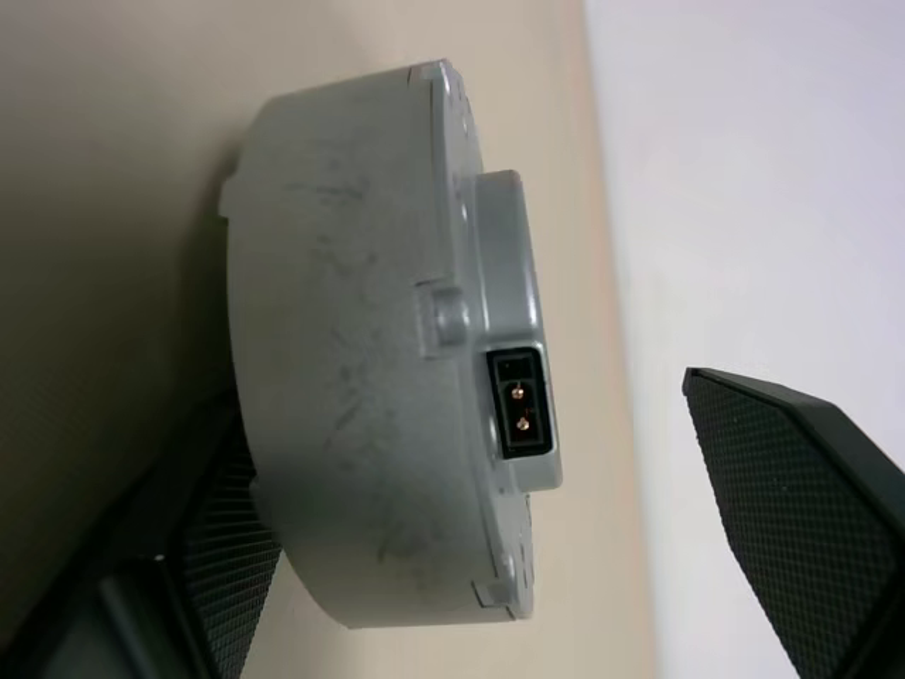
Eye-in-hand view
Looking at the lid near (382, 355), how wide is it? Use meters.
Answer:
0.038 m
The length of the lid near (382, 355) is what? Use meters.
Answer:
0.080 m
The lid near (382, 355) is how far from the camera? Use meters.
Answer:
0.065 m
